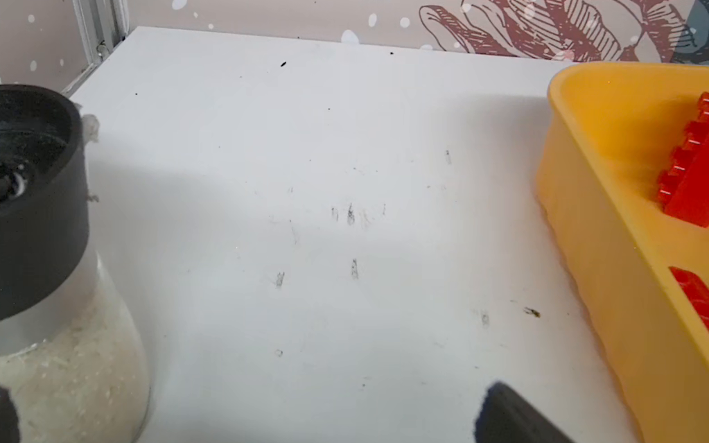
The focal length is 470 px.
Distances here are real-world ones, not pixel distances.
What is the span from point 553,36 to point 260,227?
352 mm

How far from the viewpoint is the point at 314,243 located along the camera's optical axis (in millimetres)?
267

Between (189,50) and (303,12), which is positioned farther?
(303,12)

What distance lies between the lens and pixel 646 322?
0.207 m

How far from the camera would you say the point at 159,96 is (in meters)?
0.347

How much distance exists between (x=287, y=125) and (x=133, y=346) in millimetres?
201

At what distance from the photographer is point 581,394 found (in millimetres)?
234

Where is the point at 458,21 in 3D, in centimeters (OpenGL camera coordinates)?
(9.6, 18.1, -46.1)

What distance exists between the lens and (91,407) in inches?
6.06

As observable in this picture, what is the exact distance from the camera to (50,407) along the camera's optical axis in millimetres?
143

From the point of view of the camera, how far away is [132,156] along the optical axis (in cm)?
29.6

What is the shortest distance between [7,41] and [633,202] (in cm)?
46.8

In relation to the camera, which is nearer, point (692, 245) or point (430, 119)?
point (692, 245)

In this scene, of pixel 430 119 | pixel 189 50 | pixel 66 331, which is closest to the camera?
pixel 66 331

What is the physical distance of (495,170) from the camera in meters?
0.328

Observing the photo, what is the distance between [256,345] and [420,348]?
74mm

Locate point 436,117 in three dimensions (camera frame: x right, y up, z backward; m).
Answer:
(0.057, 0.074, -0.364)
